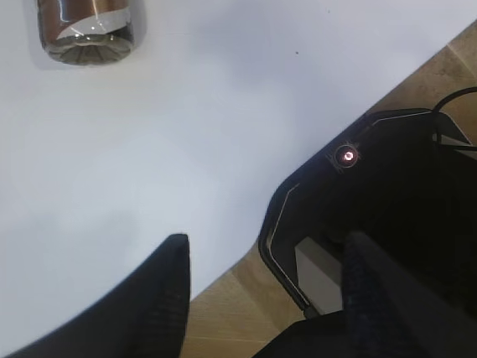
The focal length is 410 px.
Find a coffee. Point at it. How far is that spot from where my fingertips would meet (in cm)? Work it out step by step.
Where the fingertips would meet: at (267, 263), depth ≈ 12.0 cm
Coffee: at (89, 9), depth ≈ 25.7 cm
Ahead = object depth - fingertip depth = 25.7 - 12.0 = 13.7 cm
Right of the fingertips ≈ -10.7 cm
Down from the fingertips ≈ -12.1 cm
Distance = √(ahead² + right² + down²) = √(13.7² + (-10.7)² + (-12.1)²) = 21.2 cm
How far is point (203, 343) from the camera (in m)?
1.091
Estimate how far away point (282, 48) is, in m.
0.324
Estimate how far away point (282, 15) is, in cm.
32.4
